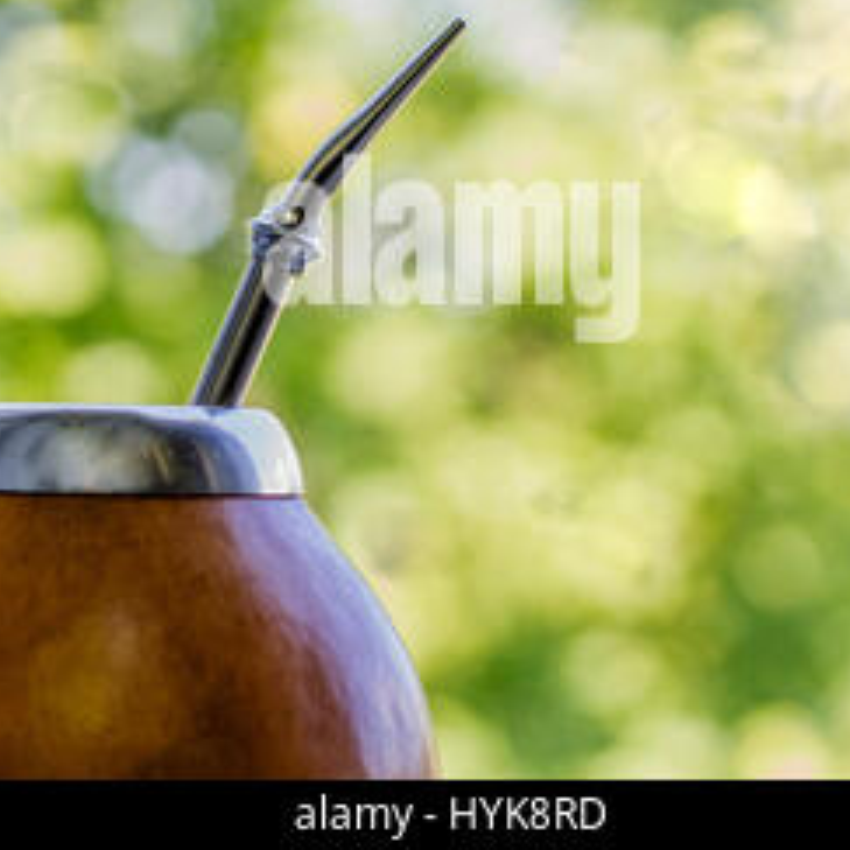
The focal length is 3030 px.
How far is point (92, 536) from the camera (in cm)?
38.8
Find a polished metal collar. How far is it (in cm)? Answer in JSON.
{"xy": [113, 452], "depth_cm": 39.3}
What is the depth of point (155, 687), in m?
0.376
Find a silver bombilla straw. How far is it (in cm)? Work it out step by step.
Pixel: (299, 236)
Edges: (194, 404), (452, 19)
Apparent span = sqrt((452 - 194)**2 + (404 - 19)**2) = 463 px
Physical span ~ 6.6 cm
Depth = focal length * physical span / apparent span = 3030 * 6.6 / 463 = 43.2 cm
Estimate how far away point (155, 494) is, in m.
0.392
